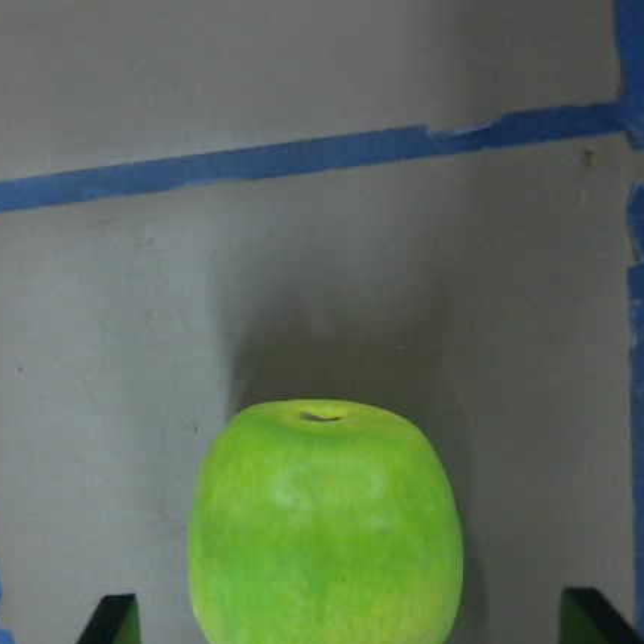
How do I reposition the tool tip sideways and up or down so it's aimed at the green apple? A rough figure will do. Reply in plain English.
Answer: It needs 0 cm to the left and 1 cm up.
